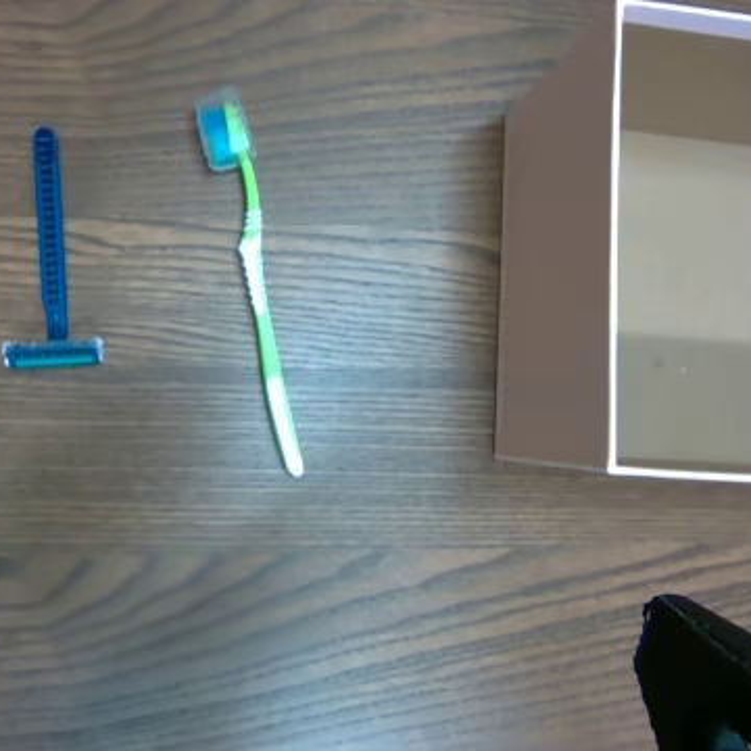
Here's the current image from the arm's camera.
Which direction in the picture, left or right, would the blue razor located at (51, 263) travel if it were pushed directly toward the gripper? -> right
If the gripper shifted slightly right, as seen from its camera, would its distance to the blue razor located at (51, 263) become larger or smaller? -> larger
